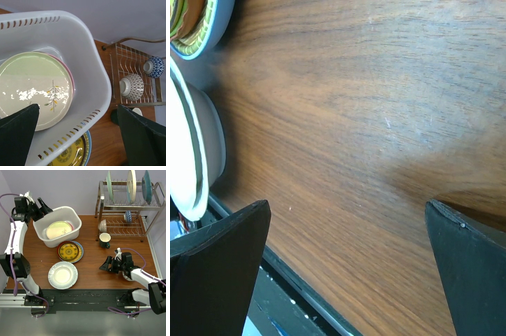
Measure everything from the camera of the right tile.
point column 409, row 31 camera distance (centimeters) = 13.7
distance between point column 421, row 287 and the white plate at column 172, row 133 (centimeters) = 32.6
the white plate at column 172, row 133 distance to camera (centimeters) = 33.8
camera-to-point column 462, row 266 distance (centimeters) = 10.0
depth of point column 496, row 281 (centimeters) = 7.6
